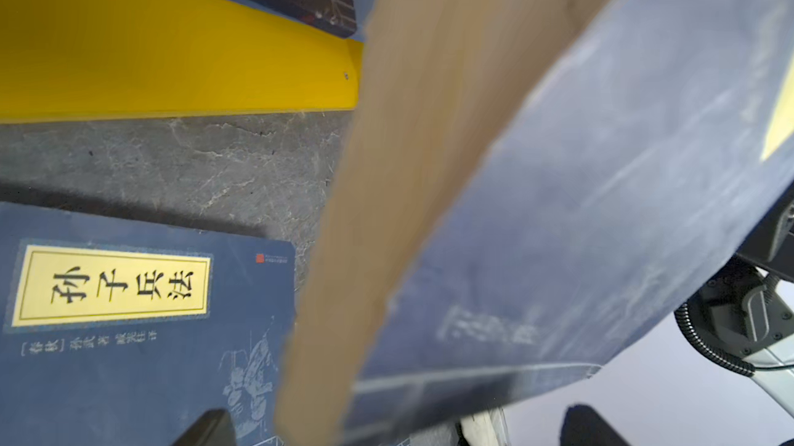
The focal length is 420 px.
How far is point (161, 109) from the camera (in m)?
0.252
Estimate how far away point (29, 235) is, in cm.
17.0
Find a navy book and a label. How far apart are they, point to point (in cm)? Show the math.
Navy book: pixel (110, 328), depth ≈ 19.6 cm
Label: pixel (77, 285), depth ≈ 18.5 cm
Gap across the image ≈ 2.3 cm
Depth gap = 19.6 - 18.5 = 1.1 cm
Total distance = sqrt(gap across the image^2 + depth gap^2) = sqrt(2.3^2 + 1.1^2) = 2.5 cm
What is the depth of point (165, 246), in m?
0.223
